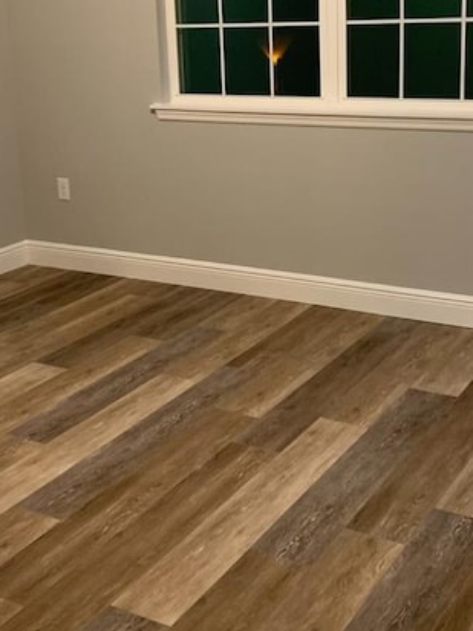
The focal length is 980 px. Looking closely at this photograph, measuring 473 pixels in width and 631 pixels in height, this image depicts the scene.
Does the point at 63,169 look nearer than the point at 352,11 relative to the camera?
No

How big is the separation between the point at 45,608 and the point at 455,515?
1112 millimetres

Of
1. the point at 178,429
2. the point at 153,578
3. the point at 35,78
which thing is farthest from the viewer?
the point at 35,78

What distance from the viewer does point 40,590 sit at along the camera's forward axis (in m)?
2.48

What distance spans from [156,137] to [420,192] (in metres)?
1.32

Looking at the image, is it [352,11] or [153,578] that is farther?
[352,11]

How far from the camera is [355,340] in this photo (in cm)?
397

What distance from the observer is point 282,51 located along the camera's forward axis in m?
4.25

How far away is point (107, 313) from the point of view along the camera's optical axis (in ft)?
14.5

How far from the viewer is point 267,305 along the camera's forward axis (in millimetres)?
4431

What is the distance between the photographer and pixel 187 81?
454cm

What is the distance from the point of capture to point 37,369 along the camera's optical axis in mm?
3821

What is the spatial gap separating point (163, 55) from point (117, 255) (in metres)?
1.04

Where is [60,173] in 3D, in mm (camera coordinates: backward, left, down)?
(-4947, 903, -725)

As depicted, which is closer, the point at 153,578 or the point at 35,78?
the point at 153,578

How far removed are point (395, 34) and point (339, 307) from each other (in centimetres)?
120

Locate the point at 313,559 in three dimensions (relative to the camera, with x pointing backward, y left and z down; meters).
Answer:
(-2.57, -0.19, 0.61)

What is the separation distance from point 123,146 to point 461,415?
2.23 metres

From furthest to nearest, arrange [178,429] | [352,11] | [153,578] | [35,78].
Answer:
[35,78], [352,11], [178,429], [153,578]

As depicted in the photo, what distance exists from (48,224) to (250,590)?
305 centimetres

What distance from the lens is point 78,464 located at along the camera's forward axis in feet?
10.1

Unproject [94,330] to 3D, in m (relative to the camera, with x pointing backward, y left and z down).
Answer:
(-4.21, 0.61, 0.06)

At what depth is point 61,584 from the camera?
2.50 metres
